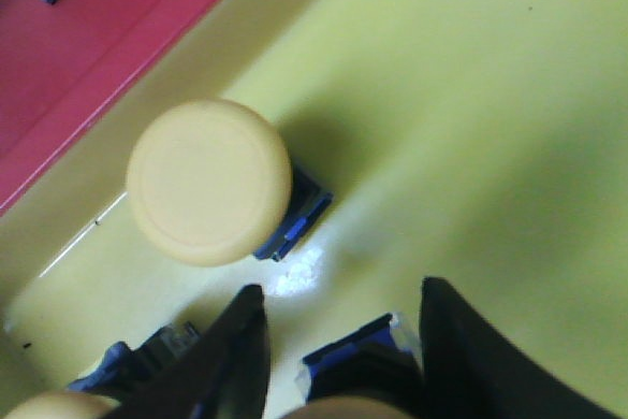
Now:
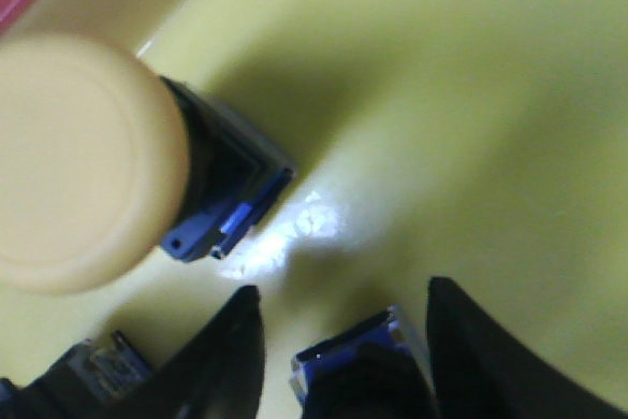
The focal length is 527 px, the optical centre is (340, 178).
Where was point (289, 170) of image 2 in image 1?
[330, 194]
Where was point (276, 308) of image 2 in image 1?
[312, 305]
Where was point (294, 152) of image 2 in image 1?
[331, 183]
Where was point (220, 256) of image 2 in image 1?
[277, 259]
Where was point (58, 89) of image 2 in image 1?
[215, 134]
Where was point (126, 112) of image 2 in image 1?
[256, 149]
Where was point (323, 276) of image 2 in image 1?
[350, 281]
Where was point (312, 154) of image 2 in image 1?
[345, 185]
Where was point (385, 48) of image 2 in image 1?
[403, 108]
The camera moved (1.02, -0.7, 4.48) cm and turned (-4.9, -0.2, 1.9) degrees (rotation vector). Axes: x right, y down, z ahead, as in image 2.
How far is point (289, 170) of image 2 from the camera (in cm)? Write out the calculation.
Same point in image 1: (330, 194)
Lens distortion: small
Without the rotation = (330, 194) rotated by (4.9, 0.2, -1.9) degrees = (332, 149)
Shift in x = 332 - 289 = 43 px
Pixels from centre = 332 - 340 = -8 px
Depth = (focal length * move right - pixels from centre * move ahead) / shift = (527 * 1.02 - (-8) * 4.48) / 43 = (537.54 - (-35.84)) / 43 = 573.38 / 43 = 13.3 cm
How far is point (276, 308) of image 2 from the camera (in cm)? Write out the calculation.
Same point in image 1: (312, 305)
Lens distortion: small
Without the rotation = (312, 305) rotated by (4.9, 0.2, -1.9) degrees = (318, 259)
Shift in y = 259 - 308 = -49 px
Pixels from centre = 259 - 178 = 81 px
Depth = (focal length * move down - pixels from centre * move ahead) / shift = (527 * (-0.7) - 81 * 4.48) / (-49) = (-368.9 - 362.88) / (-49) = -731.78 / (-49) = 14.9 cm
